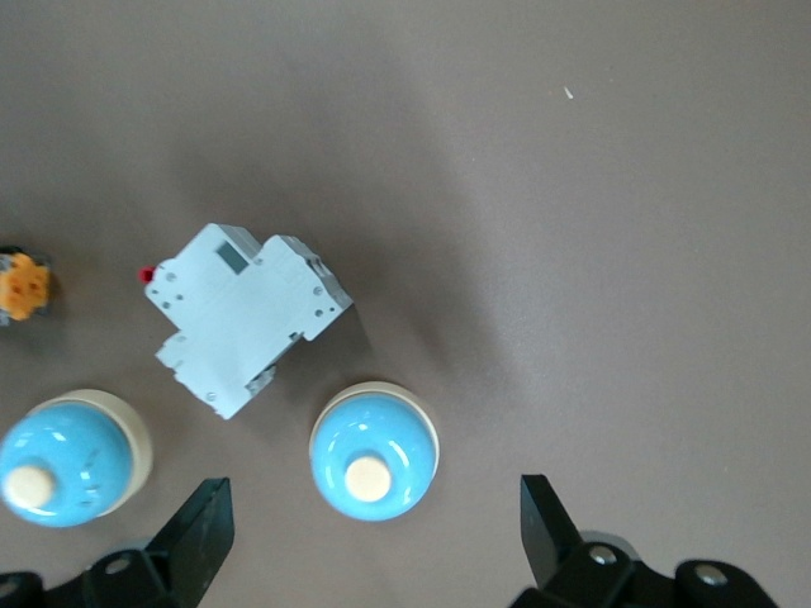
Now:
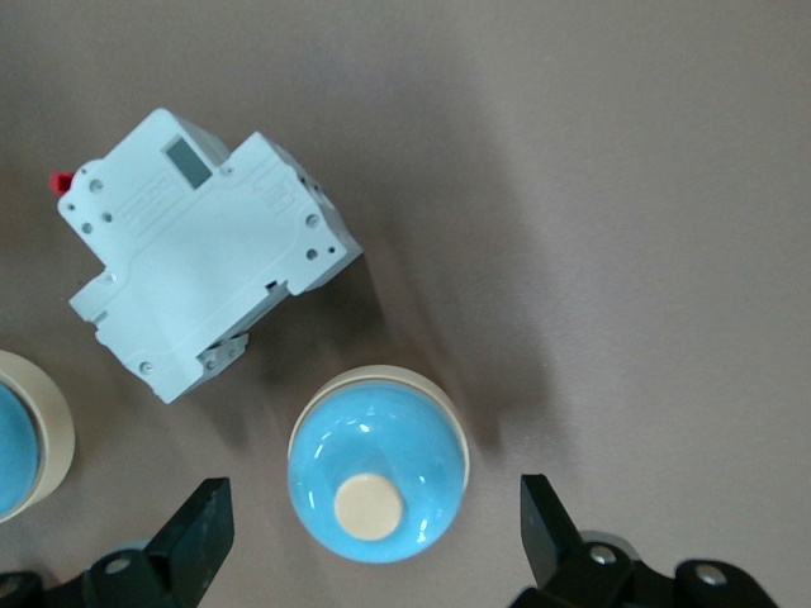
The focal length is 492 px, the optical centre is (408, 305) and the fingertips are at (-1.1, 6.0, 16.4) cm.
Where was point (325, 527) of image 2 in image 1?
[339, 497]
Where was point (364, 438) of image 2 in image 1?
[362, 434]
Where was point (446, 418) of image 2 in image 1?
[419, 416]
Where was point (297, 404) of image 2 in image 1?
[313, 413]
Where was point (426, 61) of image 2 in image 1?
[388, 165]
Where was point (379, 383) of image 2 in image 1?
[371, 395]
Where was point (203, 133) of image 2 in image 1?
[240, 235]
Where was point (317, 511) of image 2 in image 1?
[334, 486]
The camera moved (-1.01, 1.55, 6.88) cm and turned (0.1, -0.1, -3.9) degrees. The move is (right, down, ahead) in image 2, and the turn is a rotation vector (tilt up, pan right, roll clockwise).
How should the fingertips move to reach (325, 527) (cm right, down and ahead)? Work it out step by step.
Same point in image 1: (339, 497)
Lens distortion: small
Corrected for the turn = (339, 497) rotated by (-0.1, 0.1, 3.9) degrees = (327, 493)
Parallax in y = 493 - 527 = -34 px
Pixels from centre = 493 - 305 = 188 px
Depth = (focal length * move down - pixels from centre * move ahead) / parallax = (492 * 1.55 - 188 * 6.88) / (-34) = (762.6 - 1293.44) / (-34) = -530.84 / (-34) = 15.6 cm
Right of the camera = (x - centre x) * depth / focal length = (325 - 408) * 15.6 / 492 = -2.6 cm
Down from the camera = (y - centre y) * depth / focal length = (527 - 305) * 15.6 / 492 = 7.0 cm
Offset = (right, down, depth) - fingertips = (-2.6, 7.0, 15.6) - (-1.1, 6.0, 16.4) = (-1.5, 1.0, -0.8) cm
Is that point where the fingertips would close? yes
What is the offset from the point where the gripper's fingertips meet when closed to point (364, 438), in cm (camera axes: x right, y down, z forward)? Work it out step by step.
Same point in image 1: (362, 434)
Lens distortion: small, but the shift is too small to rely on once the turn is undone
Depth by eye: about 14.6 cm
Right of the camera = (x - centre x) * depth / focal length = (364 - 408) * 14.6 / 492 = -1.3 cm
Down from the camera = (y - centre y) * depth / focal length = (438 - 305) * 14.6 / 492 = 3.9 cm
Offset = (right, down, depth) - fingertips = (-1.3, 3.9, 14.6) - (-1.1, 6.0, 16.4) = (-0.2, -2.1, -1.8) cm
Is that point where the fingertips would close? no
